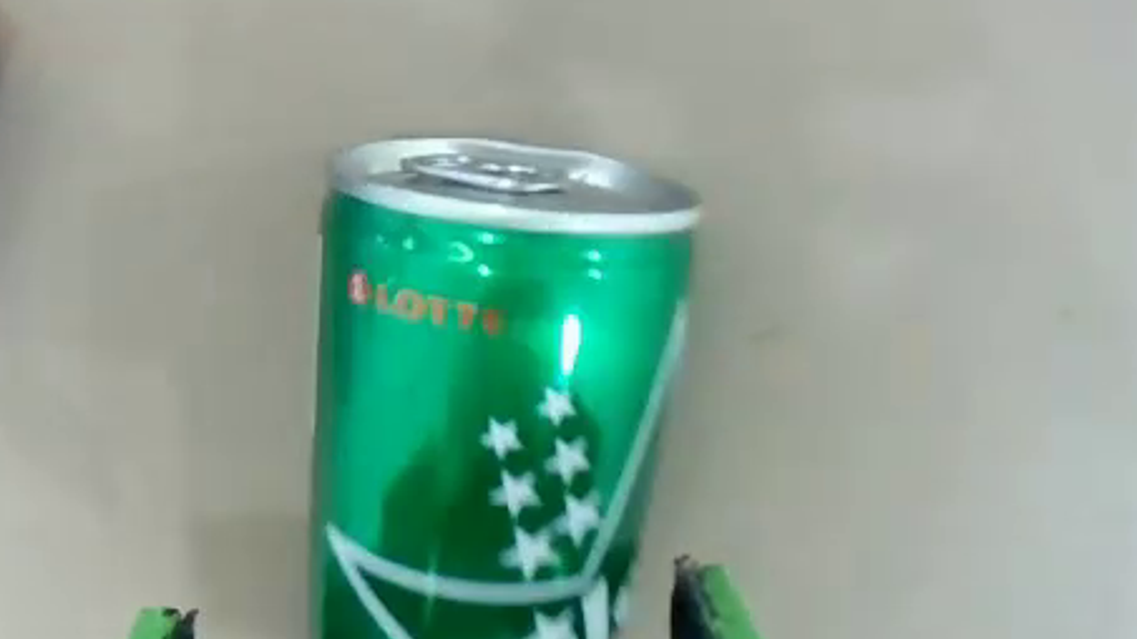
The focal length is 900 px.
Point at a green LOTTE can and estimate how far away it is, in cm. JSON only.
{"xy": [499, 547], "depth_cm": 11.3}
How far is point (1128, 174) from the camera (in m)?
0.129
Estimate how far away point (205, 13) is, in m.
0.142
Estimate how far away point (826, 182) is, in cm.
13.9
